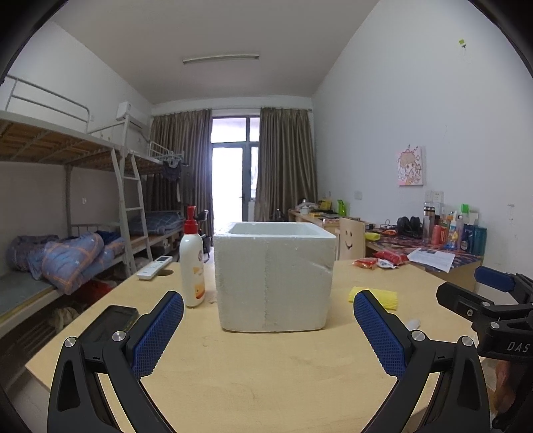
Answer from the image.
[request] To get the white remote out of the picture by the shortest sideways route, do I slide it right or left?
[reply] left
[request] Relative to the white remote, is steering to the right a move away from or toward it?
[reply] away from
[request] A robot must accept the correct claim about distance to the camera. Which does it accept: the white remote is nearer or the white bottle at pixel (191, 245) is nearer?
[reply] the white bottle is nearer
